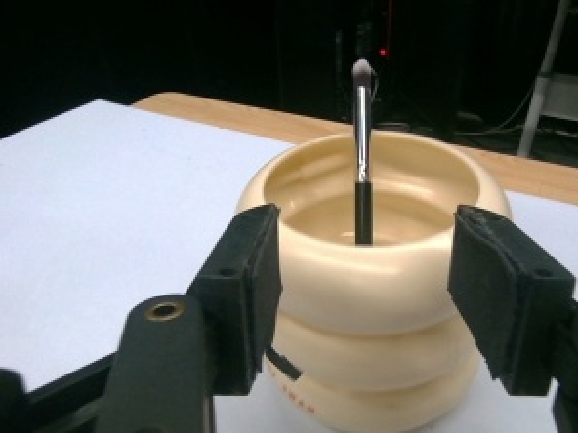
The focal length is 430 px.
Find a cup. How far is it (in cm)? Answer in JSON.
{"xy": [379, 289], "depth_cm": 12.0}
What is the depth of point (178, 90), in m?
1.442
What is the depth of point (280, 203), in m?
0.175
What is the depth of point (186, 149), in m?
0.406
